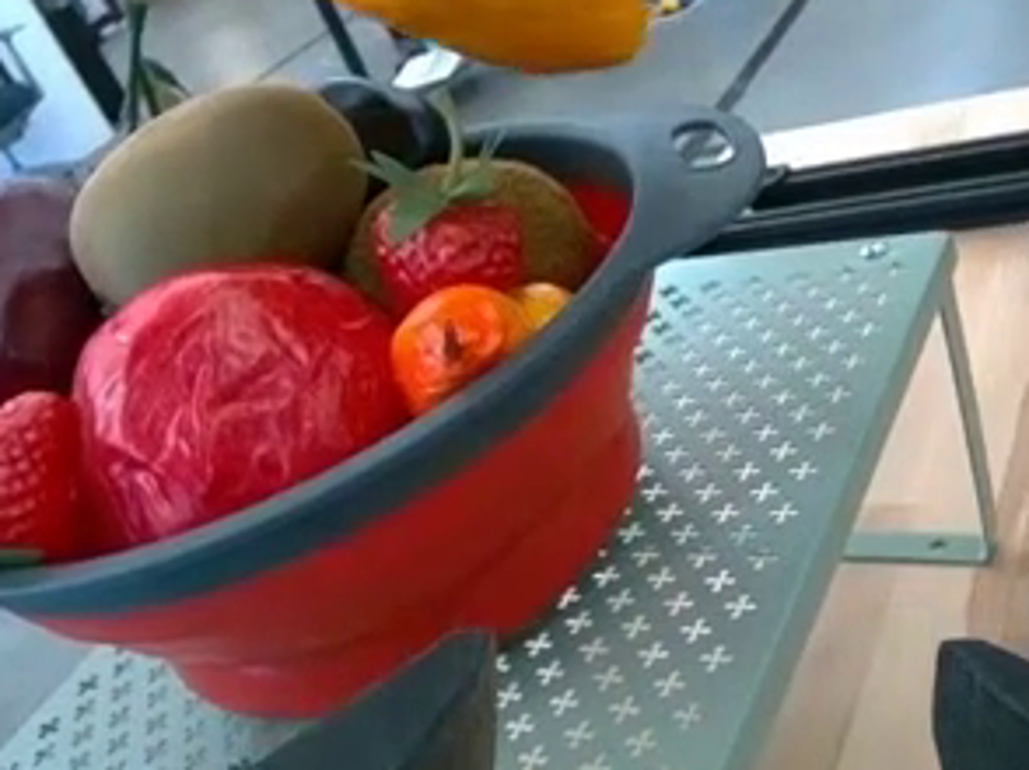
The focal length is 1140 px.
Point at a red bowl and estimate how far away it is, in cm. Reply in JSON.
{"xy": [362, 558], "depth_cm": 21.9}
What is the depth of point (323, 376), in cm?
21.9
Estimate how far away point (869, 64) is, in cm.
316.3
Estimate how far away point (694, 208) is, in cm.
23.8
